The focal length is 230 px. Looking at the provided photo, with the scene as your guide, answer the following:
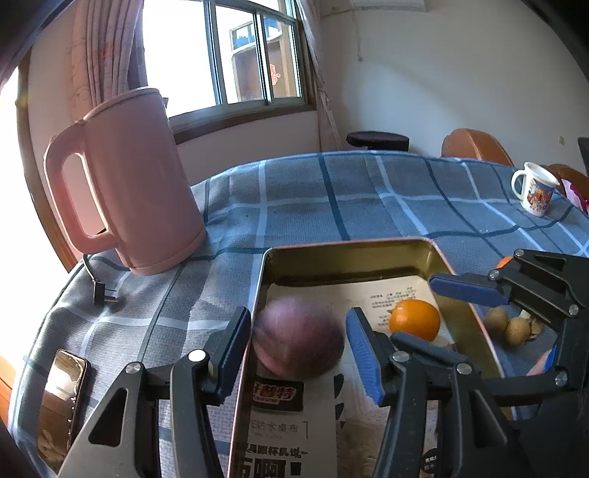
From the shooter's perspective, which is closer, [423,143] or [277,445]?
[277,445]

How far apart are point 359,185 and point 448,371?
31.9 cm

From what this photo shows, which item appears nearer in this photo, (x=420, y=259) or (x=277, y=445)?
(x=277, y=445)

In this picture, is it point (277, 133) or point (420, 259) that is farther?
point (277, 133)

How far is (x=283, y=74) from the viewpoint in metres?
1.644

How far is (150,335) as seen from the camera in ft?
0.558

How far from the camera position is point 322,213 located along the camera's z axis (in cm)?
31.5

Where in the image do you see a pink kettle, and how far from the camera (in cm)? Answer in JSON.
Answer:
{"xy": [136, 184], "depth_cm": 20.0}

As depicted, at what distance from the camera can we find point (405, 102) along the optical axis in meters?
1.786

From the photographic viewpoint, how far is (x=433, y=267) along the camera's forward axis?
0.172 m

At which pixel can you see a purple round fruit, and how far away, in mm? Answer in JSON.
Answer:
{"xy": [298, 336], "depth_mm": 92}

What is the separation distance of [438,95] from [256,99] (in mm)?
1820

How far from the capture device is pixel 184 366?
6.8cm

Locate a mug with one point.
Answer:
(536, 193)

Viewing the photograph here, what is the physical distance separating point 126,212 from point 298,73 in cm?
232.2

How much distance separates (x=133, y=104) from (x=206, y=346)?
10.04 inches

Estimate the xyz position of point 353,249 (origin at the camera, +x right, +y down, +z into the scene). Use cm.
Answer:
(4.9, -0.3, 18.9)

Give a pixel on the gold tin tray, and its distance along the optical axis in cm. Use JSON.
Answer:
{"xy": [350, 254], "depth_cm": 19.2}

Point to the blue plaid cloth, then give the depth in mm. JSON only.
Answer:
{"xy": [331, 199], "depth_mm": 331}

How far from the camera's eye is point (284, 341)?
0.092m

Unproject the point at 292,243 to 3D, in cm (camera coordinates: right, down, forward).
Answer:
(-0.5, -1.2, 26.8)

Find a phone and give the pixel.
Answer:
(63, 401)

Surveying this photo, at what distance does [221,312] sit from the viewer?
19.3cm
